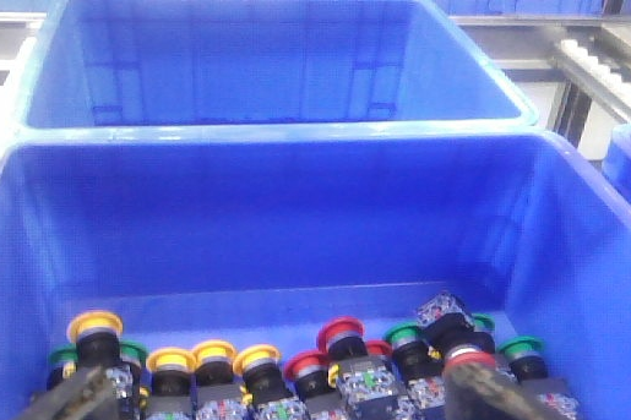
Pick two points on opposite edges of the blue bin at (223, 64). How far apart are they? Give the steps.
Actual size ≈ 42.6 cm
Opposite edges: (26, 67), (496, 67)
Size in the image = 496 − 26 = 470 px
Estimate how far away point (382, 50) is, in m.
0.743
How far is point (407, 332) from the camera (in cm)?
48.3
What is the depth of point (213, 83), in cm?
74.9
